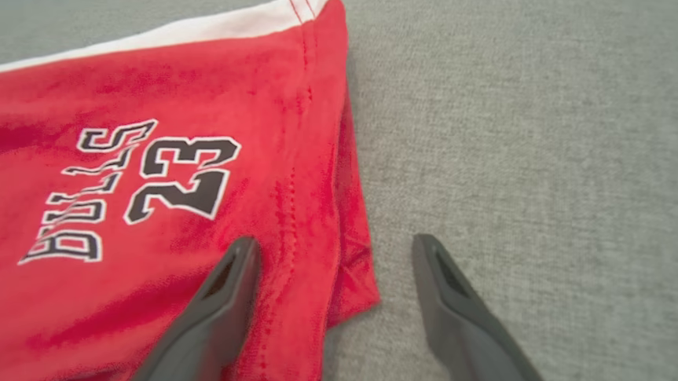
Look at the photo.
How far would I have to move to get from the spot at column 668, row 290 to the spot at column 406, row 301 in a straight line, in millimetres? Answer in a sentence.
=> Between the spot at column 668, row 290 and the spot at column 406, row 301, the distance is 54 mm.
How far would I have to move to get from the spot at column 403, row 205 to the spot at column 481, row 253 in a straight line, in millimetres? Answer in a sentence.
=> Between the spot at column 403, row 205 and the spot at column 481, row 253, the distance is 22 mm.
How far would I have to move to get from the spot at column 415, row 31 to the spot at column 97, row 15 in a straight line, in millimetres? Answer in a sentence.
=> Between the spot at column 415, row 31 and the spot at column 97, row 15, the distance is 188 mm.
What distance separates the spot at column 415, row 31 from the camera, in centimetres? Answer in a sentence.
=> Relative to the camera, the spot at column 415, row 31 sits at a depth of 15.4 cm.
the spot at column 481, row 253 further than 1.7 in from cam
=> yes
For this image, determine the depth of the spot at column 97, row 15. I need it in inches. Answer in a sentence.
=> The spot at column 97, row 15 lies at roughly 8.8 in from the camera.
